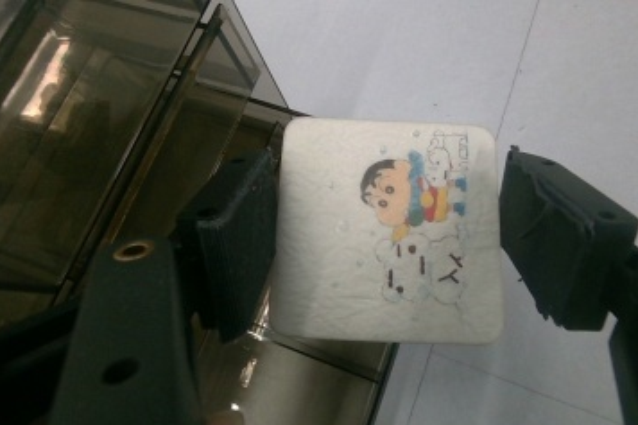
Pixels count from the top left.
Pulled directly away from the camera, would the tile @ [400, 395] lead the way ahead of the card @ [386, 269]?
Yes

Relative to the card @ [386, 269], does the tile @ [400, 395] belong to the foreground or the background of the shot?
The background

